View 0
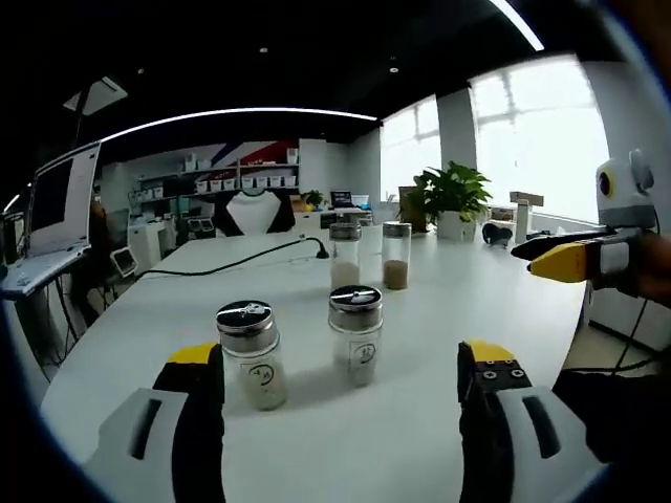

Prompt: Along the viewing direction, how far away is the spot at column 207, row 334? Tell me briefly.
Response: 236 millimeters.

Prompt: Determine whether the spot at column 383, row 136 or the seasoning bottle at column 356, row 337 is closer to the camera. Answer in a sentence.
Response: The closer one is the seasoning bottle at column 356, row 337.

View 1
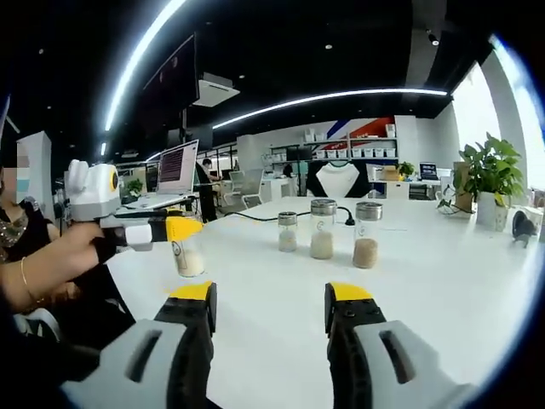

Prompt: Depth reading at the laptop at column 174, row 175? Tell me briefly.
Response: Close to 768 millimeters.

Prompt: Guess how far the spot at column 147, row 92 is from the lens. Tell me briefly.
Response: 721 millimeters from the camera.

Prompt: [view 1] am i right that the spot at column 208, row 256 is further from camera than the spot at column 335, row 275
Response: Yes.

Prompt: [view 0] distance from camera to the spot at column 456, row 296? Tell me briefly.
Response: 356 millimeters.

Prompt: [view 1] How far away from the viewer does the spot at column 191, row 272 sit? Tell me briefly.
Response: Approximately 221 millimeters.

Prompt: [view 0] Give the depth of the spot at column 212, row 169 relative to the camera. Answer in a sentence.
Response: It's 4073 millimeters away.

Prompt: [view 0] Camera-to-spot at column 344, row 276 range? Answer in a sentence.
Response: It's about 372 millimeters away.

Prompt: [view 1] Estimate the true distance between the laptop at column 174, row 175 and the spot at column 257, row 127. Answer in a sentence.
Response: My estimate is 5175 millimeters.

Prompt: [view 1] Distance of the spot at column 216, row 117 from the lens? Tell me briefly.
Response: Looks like 4358 millimeters.

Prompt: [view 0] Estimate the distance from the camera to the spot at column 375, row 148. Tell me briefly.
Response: Around 4276 millimeters.

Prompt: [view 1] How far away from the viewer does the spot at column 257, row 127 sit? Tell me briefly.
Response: 5394 millimeters or so.

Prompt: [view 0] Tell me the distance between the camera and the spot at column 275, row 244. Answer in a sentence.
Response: It's 822 millimeters away.

